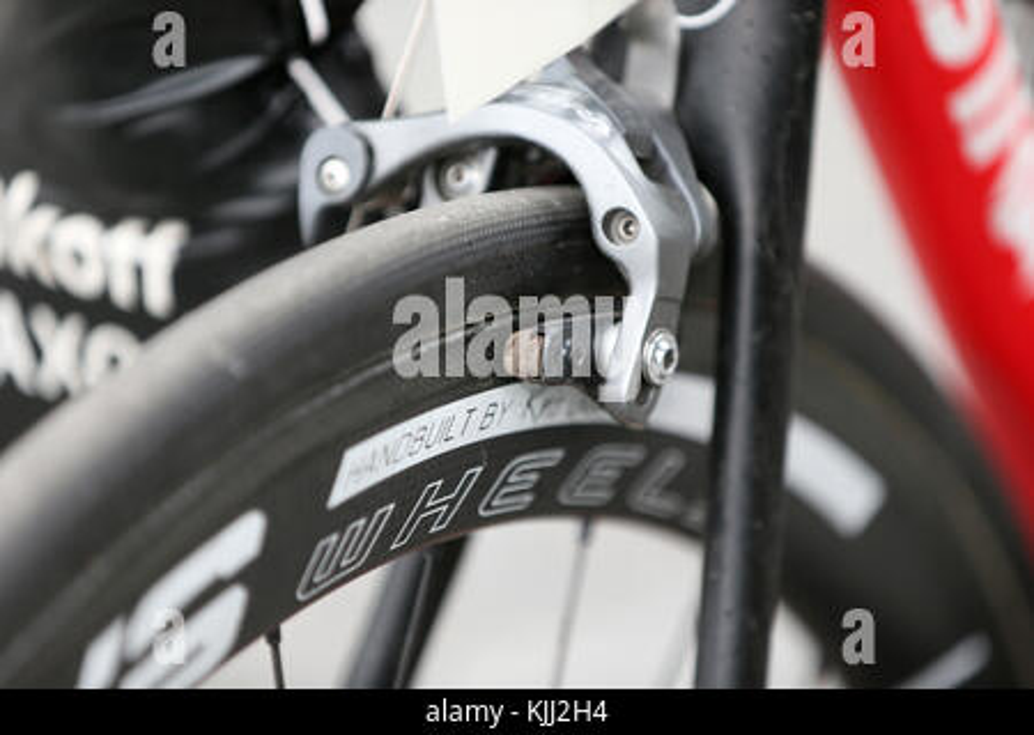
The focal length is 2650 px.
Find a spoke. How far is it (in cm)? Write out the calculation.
Location: (573, 602)
Edges: (554, 687), (589, 520)
Apparent span = sqrt((589 - 554)^2 + (687 - 520)^2) = 171 px
Physical span: about 4.5 cm
Depth = focal length * physical span / apparent span = 2650 * 4.5 / 171 = 69.7 cm
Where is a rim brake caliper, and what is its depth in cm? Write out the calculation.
Location: (612, 187)
Edges: (318, 132), (690, 260)
Apparent span = sqrt((690 - 318)^2 + (260 - 132)^2) = 393 px
Physical span: about 7.9 cm
Depth = focal length * physical span / apparent span = 2650 * 7.9 / 393 = 53.3 cm
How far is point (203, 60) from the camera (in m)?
0.69
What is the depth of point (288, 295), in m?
0.48
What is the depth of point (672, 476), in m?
0.66
